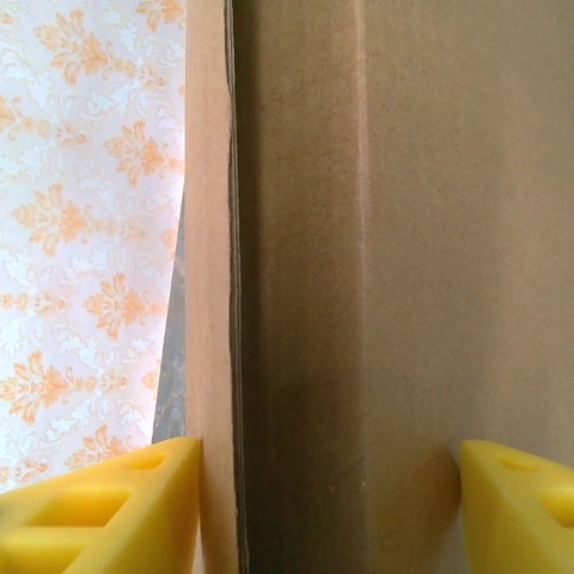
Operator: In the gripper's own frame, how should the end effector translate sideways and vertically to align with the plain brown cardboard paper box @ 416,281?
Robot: 16 millimetres to the right and 33 millimetres up
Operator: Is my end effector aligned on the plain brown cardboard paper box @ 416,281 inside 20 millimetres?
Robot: no
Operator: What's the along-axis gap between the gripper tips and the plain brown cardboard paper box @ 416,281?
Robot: 14 millimetres
